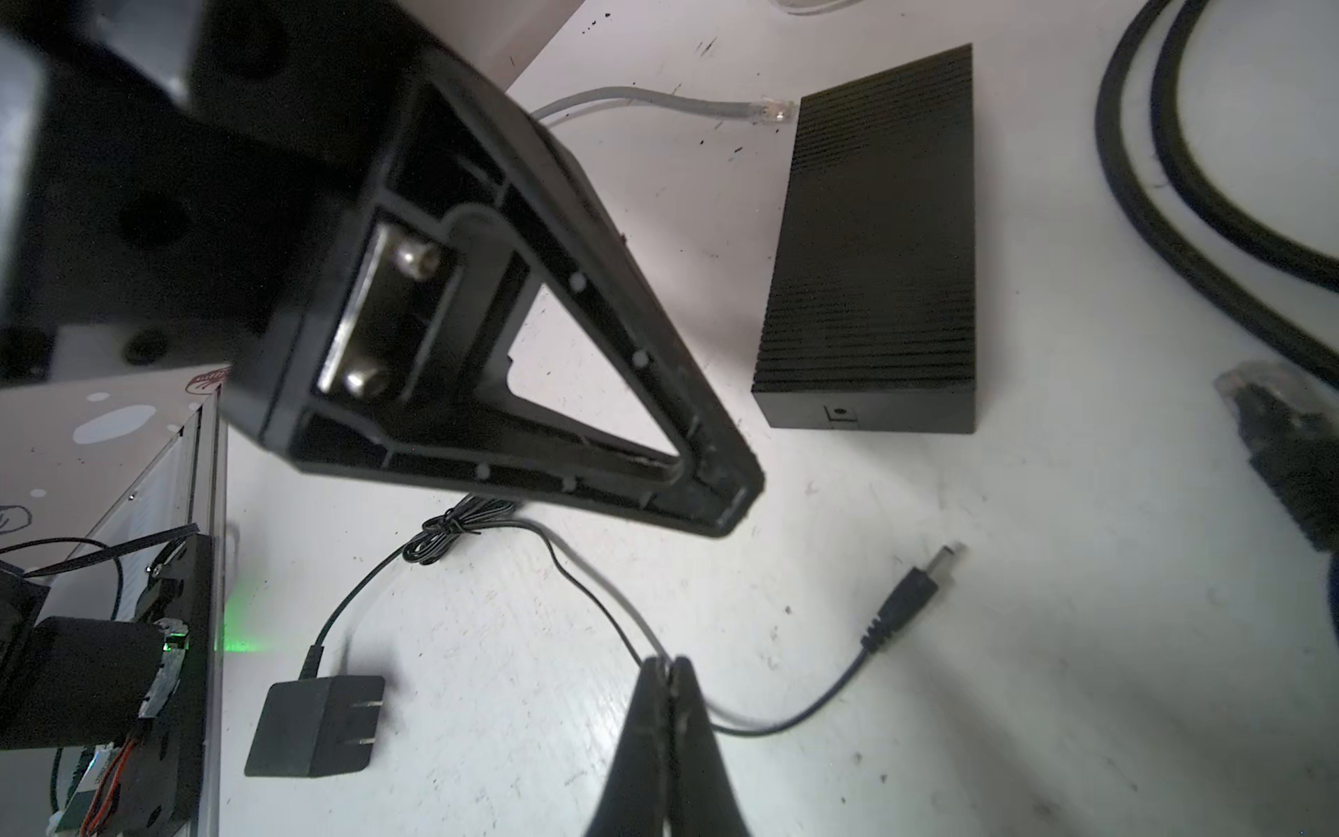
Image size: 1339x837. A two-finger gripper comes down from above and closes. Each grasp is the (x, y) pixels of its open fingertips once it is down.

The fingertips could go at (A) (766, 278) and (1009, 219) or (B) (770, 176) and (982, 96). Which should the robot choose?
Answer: A

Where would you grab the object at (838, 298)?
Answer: [[768, 268], [1011, 231]]

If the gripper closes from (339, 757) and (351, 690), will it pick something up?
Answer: No

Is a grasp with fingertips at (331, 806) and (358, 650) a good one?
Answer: Yes

